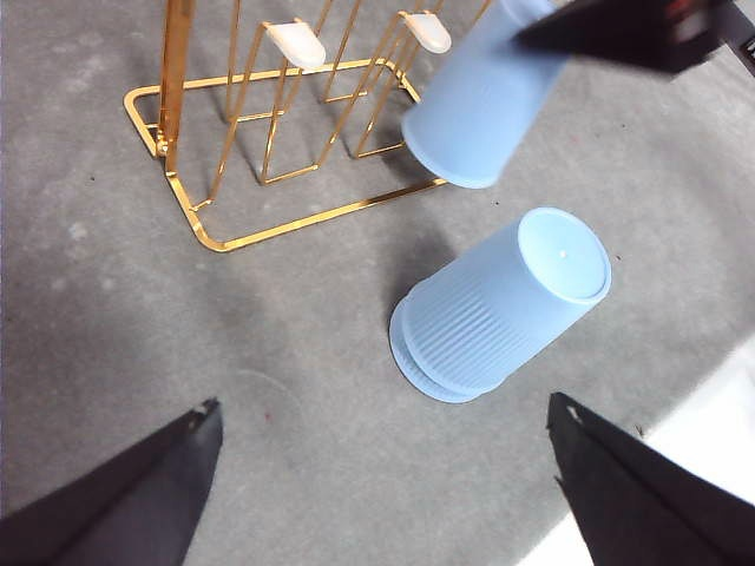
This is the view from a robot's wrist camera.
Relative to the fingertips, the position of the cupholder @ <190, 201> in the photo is higher.
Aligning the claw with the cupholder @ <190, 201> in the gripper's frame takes 125 millimeters left and 1 millimeter up.
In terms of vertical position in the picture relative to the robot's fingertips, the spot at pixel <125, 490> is further down.
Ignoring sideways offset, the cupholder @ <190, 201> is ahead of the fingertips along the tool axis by 231 millimeters.
